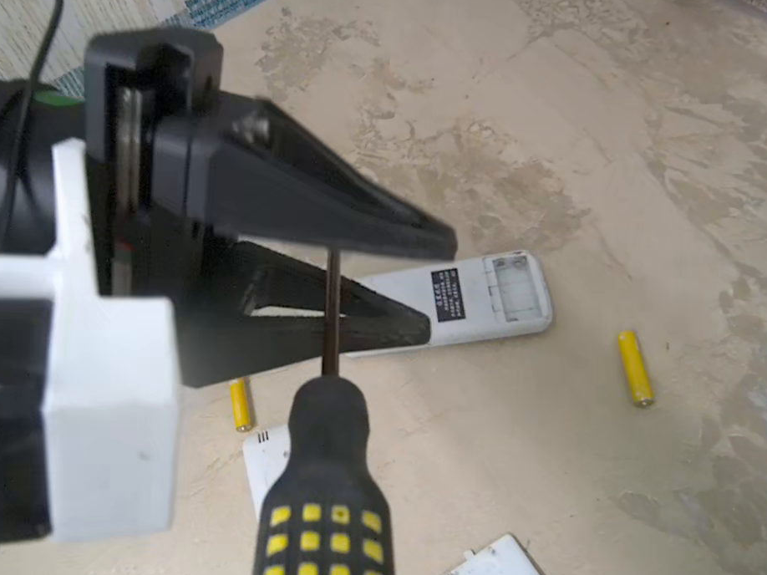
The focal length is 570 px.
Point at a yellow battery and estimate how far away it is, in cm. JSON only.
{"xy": [627, 338], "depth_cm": 33.2}
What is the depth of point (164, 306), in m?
0.102
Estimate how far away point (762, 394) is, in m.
0.310
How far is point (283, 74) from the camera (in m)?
0.544
